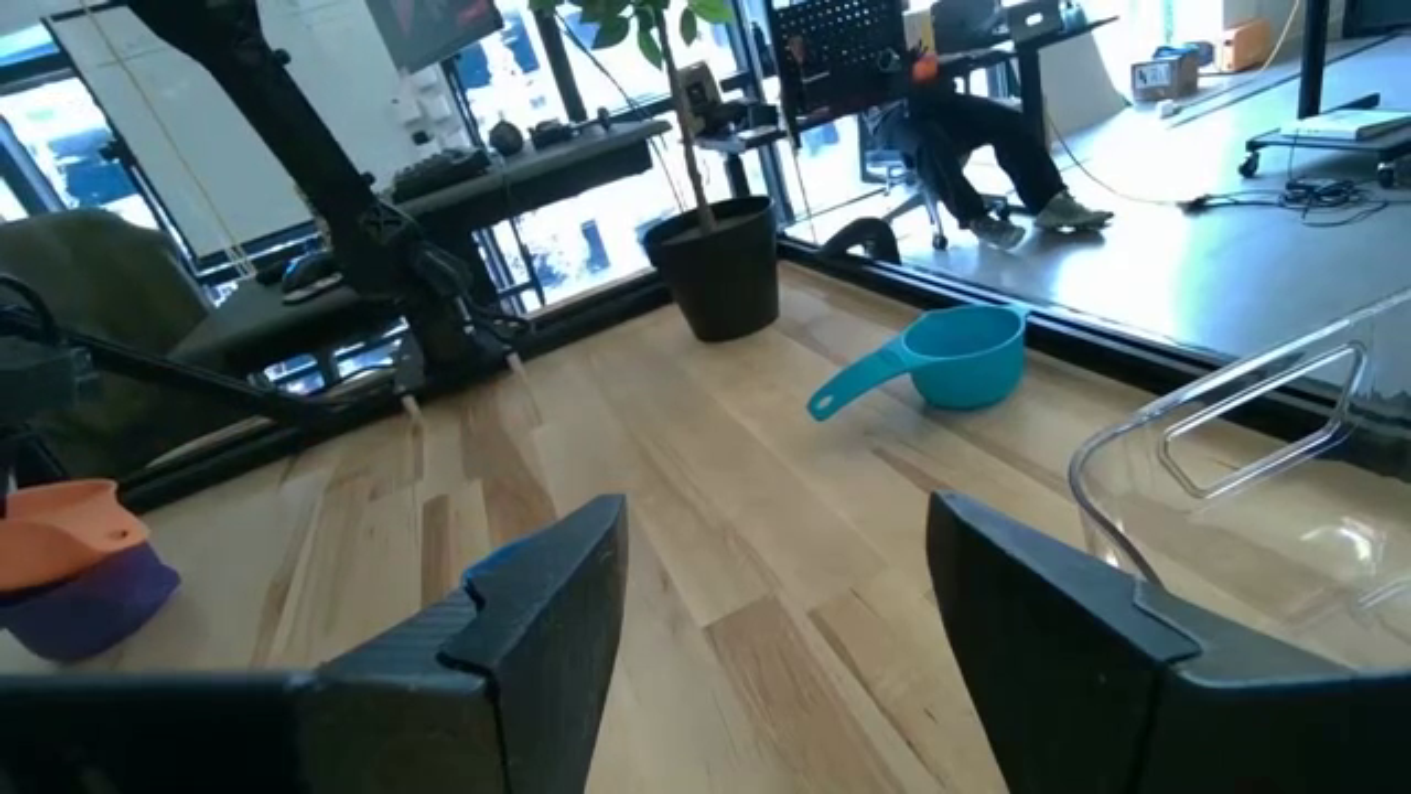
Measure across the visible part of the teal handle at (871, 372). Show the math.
Actual size: about 6.7 cm
Edge pixels: (809, 407), (909, 352)
Size in pixels = sqrt((909 - 809)^2 + (407 - 352)^2) = 114 px
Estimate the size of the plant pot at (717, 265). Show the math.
Actual size: about 9.9 cm
Edge pixels: (668, 288), (777, 254)
Size in pixels = sqrt((777 - 668)^2 + (288 - 254)^2) = 114 px
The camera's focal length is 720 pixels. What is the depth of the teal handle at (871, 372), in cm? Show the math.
Distance = focal length * actual size / size in pixels = 720 * 6.7 / 114 = 42.3 cm
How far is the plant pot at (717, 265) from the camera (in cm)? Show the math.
Distance = focal length * actual size / size in pixels = 720 * 9.9 / 114 = 62.5 cm
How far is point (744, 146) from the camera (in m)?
2.51
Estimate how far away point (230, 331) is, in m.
1.02
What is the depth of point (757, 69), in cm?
271.7
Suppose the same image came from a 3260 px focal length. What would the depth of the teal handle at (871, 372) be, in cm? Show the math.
Distance = focal length * actual size / size in pixels = 3260 * 6.7 / 114 = 191.6 cm
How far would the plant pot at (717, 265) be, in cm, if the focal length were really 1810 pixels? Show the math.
Distance = focal length * actual size / size in pixels = 1810 * 9.9 / 114 = 157.2 cm
